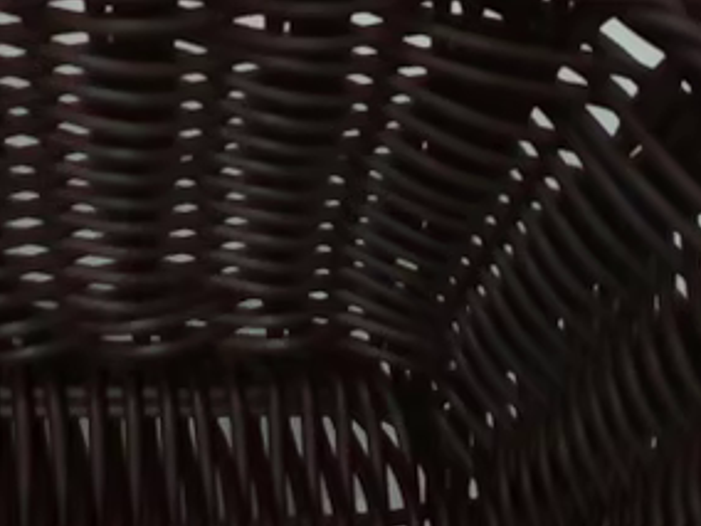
(1) Work out how far the point at (11,245) is from the camera's viewpoint.
Solution: 0.269m
(2) Where along the depth axis is the point at (433,505), counting from the camera?
Solution: 0.298m
(3) How far off is the point at (425,396) from the point at (18,263)?
Solution: 0.086m
(4) Check: the point at (18,263) nearer than 0.16m to camera? Answer yes or no.
Solution: no
